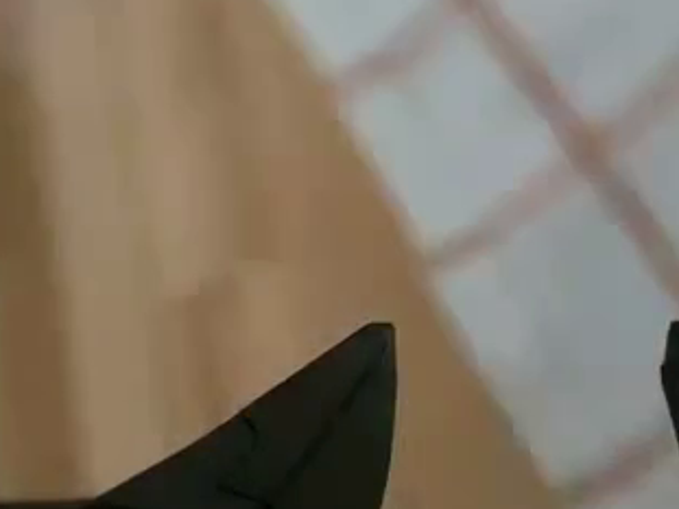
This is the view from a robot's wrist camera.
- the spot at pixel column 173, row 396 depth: 226 millimetres
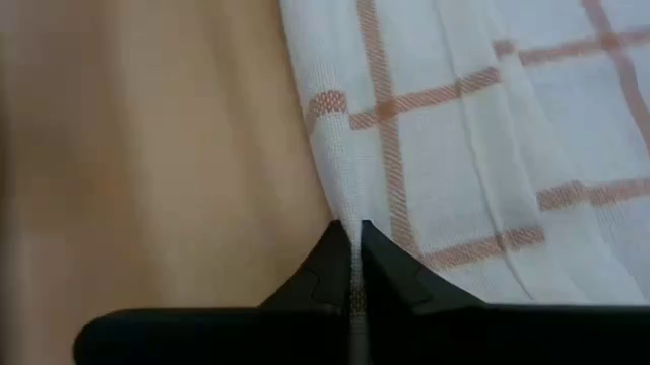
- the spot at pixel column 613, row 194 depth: 119 millimetres
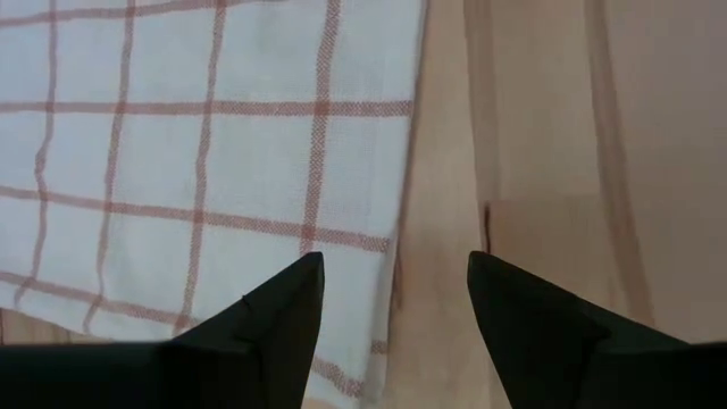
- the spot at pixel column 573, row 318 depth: 66 millimetres
